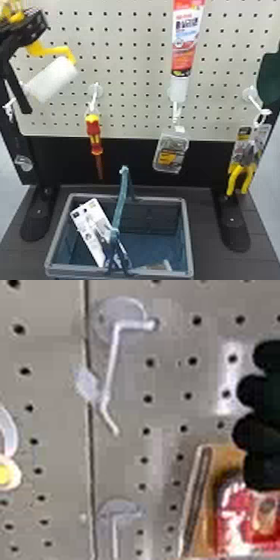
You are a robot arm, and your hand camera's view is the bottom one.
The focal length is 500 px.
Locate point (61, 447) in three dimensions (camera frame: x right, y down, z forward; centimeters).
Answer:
(-5.8, 2.1, 37.1)

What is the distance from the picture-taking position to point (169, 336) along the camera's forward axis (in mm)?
335

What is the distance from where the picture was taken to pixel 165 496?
1.395 ft

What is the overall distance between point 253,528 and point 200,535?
4.7 cm

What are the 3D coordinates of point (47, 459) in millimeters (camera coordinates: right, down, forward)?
(-69, 30, 374)

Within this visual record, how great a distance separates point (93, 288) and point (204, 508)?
19.9cm

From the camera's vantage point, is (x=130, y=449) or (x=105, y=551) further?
(x=105, y=551)

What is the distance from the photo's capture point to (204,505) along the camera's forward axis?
0.406 m

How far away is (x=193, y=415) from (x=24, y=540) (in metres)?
0.180

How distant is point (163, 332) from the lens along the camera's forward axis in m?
0.332

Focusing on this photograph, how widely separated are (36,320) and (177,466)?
0.166 metres

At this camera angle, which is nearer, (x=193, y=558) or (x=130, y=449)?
(x=130, y=449)

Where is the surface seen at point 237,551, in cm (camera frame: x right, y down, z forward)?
(8.6, 11.7, 43.1)

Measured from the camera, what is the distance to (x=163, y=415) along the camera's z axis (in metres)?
0.372

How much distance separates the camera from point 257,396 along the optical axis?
0.230 metres

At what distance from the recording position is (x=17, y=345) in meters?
0.316

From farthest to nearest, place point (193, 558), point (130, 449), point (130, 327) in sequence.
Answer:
1. point (193, 558)
2. point (130, 449)
3. point (130, 327)

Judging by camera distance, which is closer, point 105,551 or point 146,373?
point 146,373

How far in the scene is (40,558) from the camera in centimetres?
44.3

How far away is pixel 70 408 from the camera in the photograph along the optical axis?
0.351 meters

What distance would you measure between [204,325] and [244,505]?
0.156m

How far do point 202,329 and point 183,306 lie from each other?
0.074 ft

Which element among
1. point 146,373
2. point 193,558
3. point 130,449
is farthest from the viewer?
point 193,558
